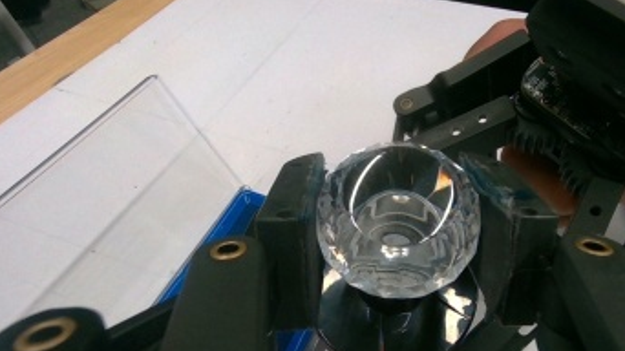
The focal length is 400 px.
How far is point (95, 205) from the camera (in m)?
0.189
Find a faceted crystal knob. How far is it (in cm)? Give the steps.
Position in the image: (399, 222)
Endpoints: (398, 143), (398, 297)
Size in the image = 297 − 143 = 154 px
True size ≈ 3.6 cm
Distance = focal length × true size ÷ size in the image = 400 × 3.6 ÷ 154 = 9.4 cm
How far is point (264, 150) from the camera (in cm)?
30.1
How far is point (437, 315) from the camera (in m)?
0.108
